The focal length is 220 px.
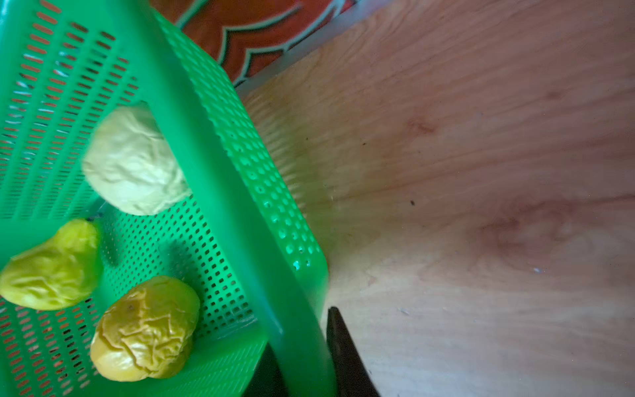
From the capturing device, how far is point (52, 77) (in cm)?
14.1

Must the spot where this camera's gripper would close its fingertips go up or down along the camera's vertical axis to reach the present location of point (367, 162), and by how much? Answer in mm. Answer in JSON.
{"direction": "up", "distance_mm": 70}

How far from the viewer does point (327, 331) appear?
8.6cm

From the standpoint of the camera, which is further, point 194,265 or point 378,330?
point 194,265

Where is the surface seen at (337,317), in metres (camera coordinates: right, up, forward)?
(0.010, -0.044, 0.085)

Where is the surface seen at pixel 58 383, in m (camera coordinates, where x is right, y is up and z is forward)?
(-0.245, -0.173, 0.217)

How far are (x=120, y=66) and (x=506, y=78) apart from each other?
23.6 centimetres

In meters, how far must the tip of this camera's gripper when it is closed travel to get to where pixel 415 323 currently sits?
0.070

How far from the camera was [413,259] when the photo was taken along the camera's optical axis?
131 mm

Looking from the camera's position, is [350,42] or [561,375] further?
[350,42]

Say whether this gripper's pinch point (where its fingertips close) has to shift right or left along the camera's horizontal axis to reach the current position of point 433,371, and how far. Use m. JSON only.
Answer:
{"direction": "right", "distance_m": 0.066}

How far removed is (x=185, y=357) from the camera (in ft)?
0.549

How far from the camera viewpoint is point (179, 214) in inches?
7.86

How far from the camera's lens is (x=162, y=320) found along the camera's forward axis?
160mm

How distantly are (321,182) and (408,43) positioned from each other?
0.103 meters

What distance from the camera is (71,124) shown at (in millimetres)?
167

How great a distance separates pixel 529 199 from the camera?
10.7cm

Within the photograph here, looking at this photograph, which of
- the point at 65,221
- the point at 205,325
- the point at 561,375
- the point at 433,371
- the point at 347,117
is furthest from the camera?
the point at 65,221

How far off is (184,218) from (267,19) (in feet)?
0.581

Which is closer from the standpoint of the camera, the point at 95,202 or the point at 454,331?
the point at 454,331

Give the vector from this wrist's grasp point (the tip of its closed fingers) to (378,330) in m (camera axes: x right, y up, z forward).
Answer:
(0.041, -0.028, 0.042)

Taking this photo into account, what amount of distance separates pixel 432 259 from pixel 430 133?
6.9 centimetres

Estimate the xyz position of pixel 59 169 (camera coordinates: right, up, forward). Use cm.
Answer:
(-22.0, 2.0, 19.4)

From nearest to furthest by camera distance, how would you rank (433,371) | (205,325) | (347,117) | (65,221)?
(433,371) → (347,117) → (205,325) → (65,221)

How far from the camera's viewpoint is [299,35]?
0.661 feet

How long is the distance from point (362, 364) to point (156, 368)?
0.518 feet

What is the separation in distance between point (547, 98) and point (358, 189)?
102 mm
